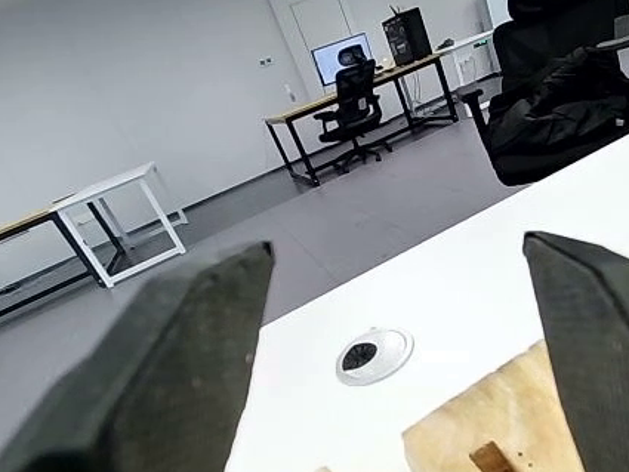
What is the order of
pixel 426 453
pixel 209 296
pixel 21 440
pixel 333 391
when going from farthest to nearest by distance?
pixel 333 391, pixel 426 453, pixel 209 296, pixel 21 440

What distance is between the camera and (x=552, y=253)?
79 millimetres

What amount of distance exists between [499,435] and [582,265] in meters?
0.160

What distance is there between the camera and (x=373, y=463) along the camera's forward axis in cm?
24.6

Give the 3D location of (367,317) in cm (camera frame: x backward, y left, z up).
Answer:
(-38.5, -4.7, -7.1)

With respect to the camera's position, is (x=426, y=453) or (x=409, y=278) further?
(x=409, y=278)

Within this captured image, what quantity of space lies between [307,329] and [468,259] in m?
0.164

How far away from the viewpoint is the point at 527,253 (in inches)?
3.62

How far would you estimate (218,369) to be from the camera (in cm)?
7.5

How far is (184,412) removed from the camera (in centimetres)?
6.6

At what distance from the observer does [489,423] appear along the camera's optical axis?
0.204 m

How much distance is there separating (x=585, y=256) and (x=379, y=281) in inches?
14.45

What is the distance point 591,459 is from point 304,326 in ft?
1.140

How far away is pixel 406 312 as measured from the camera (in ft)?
1.217

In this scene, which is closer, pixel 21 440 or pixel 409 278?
pixel 21 440

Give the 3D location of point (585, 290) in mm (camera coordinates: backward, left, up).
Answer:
(-68, -44, -9)

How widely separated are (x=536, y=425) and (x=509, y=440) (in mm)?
14

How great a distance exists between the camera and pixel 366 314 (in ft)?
1.283

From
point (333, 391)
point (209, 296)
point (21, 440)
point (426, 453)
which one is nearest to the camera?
point (21, 440)

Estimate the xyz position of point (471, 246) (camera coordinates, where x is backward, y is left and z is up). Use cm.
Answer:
(-43.0, -15.7, -1.0)

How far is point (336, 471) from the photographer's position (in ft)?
0.830

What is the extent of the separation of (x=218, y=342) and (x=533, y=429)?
176mm

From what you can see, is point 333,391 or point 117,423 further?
point 333,391
